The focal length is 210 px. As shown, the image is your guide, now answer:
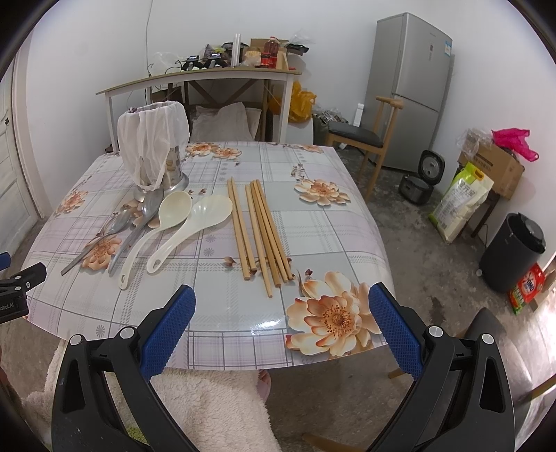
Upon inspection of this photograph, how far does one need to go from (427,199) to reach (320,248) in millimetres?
1573

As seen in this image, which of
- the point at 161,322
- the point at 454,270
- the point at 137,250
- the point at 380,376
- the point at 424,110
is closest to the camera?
the point at 161,322

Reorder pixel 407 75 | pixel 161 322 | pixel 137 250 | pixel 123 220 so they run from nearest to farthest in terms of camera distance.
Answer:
pixel 161 322 < pixel 137 250 < pixel 123 220 < pixel 407 75

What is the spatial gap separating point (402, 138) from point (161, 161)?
202.6 centimetres

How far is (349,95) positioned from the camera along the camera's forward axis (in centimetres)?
190.1

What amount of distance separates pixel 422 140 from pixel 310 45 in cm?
146.9

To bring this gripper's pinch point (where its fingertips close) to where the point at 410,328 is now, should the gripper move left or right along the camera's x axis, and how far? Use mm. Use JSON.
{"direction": "right", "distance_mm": 48}

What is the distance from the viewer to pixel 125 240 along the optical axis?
0.813 ft

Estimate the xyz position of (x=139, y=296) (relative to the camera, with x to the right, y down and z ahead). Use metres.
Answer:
(-0.165, 0.077, 0.195)

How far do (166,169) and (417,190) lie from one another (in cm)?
158.9

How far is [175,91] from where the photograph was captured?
1508mm

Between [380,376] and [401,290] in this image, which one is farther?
[401,290]

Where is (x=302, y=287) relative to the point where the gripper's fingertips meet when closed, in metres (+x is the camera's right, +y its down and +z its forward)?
(0.020, 0.030, 0.109)

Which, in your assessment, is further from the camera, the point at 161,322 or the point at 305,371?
the point at 305,371

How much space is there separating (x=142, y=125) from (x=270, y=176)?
0.905ft

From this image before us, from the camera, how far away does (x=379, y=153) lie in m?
1.109

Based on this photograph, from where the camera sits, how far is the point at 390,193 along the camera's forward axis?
1.506m

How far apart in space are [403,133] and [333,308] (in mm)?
2006

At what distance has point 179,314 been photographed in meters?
0.086

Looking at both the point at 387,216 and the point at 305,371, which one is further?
the point at 387,216

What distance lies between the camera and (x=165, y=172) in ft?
1.075

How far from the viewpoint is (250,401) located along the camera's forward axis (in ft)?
0.565

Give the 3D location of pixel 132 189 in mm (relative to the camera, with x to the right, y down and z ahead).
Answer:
(-318, -83, 362)

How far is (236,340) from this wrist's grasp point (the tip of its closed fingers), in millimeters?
98

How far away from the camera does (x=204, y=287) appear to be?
222 mm

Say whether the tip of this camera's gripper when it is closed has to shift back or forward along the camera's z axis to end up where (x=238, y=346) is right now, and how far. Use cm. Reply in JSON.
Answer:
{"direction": "forward", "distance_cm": 4.6}

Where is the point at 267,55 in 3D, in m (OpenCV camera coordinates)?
(-0.107, -1.129, 1.055)
